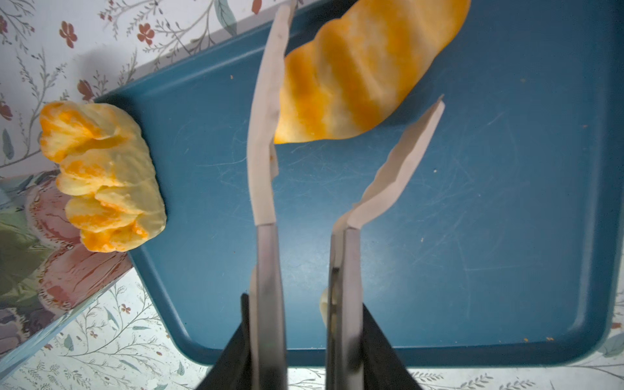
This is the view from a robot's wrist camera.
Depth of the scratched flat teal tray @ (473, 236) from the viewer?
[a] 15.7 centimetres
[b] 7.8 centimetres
a
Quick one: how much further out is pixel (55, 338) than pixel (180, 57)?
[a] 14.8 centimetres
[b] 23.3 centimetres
a
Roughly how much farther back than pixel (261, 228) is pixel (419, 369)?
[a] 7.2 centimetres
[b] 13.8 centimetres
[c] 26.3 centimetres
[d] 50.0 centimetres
b
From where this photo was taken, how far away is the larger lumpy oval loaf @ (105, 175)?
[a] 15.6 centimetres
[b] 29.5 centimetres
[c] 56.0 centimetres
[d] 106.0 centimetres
a
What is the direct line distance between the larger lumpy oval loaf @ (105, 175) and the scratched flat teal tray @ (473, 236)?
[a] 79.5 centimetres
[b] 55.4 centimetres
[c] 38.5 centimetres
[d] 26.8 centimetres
d
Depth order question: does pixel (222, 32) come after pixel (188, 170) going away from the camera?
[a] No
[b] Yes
a
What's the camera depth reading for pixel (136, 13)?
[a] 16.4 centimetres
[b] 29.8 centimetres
a
